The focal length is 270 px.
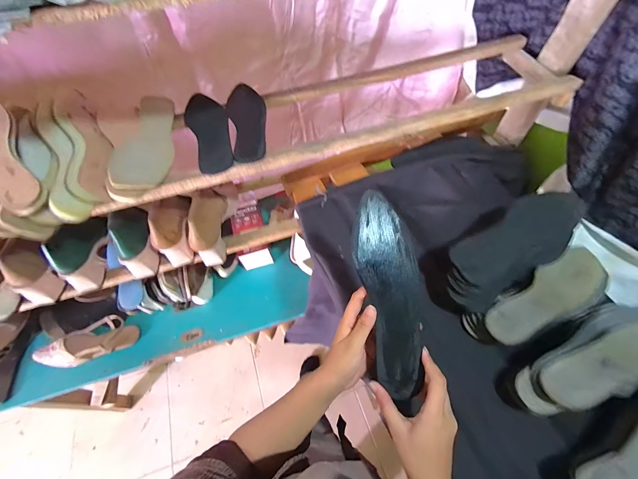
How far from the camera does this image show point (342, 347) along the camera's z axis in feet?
1.101

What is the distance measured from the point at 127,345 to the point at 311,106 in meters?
0.952

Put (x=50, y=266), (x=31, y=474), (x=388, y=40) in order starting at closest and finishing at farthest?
(x=50, y=266)
(x=388, y=40)
(x=31, y=474)

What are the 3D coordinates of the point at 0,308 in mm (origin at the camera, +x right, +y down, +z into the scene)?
(-648, 141, 550)

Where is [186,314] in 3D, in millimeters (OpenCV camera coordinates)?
(-399, 227, 815)

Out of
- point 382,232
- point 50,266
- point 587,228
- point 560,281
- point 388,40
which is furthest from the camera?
point 388,40

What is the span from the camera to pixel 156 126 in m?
0.499

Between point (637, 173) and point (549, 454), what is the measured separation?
0.540m

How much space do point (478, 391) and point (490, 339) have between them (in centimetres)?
8.7

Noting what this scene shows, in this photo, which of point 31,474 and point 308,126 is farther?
point 31,474

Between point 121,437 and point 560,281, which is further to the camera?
point 121,437

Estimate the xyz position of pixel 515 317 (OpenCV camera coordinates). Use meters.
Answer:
(0.313, 0.123, 0.430)

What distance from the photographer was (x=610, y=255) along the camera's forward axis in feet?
2.011

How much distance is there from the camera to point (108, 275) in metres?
0.609

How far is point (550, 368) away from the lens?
1.251ft

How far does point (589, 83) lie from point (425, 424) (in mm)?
727

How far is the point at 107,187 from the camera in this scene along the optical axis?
0.402m

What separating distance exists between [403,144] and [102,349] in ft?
3.253

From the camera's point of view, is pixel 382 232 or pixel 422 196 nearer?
pixel 382 232

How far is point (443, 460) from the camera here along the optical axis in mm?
288

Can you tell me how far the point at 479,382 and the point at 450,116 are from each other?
472 mm

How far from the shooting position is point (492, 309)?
445mm

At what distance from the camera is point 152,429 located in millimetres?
1232
